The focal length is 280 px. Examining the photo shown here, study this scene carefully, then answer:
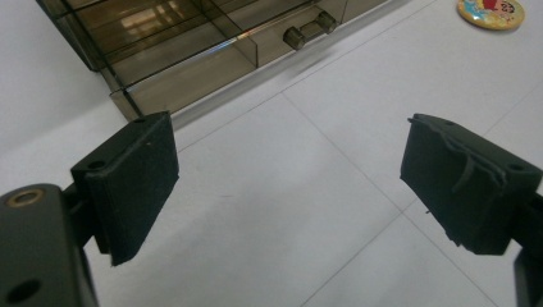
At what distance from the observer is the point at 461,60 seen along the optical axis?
182mm

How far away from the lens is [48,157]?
0.464ft

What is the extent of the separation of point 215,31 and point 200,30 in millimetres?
11

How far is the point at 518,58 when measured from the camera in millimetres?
184

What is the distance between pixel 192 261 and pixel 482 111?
0.584 feet

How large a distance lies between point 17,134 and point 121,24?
0.319 feet

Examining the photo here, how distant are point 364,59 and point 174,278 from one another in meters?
0.166

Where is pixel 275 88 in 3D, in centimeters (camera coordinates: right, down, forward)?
(0.3, -3.9, 16.8)

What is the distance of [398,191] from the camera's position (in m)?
0.138

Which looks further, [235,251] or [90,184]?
[235,251]

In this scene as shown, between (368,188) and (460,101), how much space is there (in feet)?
0.281

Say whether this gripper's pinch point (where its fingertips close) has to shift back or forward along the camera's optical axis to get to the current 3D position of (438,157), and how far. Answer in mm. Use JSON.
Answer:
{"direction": "back", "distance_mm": 30}

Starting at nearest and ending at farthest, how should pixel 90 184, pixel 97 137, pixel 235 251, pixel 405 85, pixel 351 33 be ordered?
pixel 90 184 → pixel 235 251 → pixel 97 137 → pixel 405 85 → pixel 351 33

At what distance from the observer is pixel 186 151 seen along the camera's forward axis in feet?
0.477

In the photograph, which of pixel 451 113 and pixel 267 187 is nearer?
pixel 267 187

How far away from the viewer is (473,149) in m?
0.069

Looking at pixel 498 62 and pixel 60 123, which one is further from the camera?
pixel 498 62

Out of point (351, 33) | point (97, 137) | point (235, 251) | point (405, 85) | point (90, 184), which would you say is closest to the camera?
point (90, 184)

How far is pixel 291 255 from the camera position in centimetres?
12.1

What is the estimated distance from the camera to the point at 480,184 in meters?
0.065

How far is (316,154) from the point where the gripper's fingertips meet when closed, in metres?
0.044

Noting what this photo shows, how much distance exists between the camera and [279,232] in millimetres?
126

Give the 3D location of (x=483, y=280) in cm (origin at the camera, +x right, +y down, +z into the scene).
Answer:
(9.1, 5.5, 11.8)

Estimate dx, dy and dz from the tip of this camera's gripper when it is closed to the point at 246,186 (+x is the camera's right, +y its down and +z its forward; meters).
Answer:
(-0.017, 0.021, 0.029)

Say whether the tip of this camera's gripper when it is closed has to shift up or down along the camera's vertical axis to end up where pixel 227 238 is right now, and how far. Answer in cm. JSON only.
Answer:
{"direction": "down", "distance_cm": 4.2}

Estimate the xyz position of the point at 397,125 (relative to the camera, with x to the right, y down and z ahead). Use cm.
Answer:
(7.1, -1.6, 15.6)
